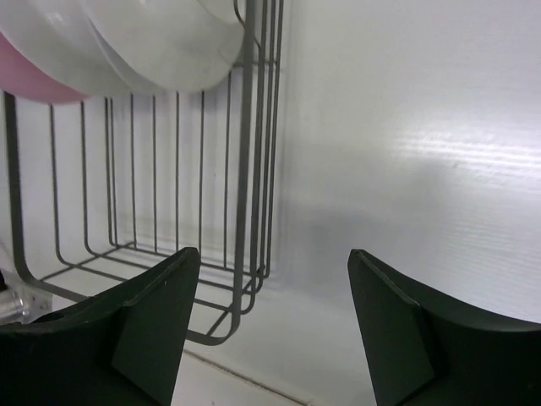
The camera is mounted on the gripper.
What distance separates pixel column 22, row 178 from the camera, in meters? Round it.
Around 0.48 m.

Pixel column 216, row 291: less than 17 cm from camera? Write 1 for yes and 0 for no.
0

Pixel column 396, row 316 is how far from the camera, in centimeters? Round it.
The depth is 9 cm.

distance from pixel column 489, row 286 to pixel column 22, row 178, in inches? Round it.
23 in

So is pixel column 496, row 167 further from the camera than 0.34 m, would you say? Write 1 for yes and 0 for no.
0

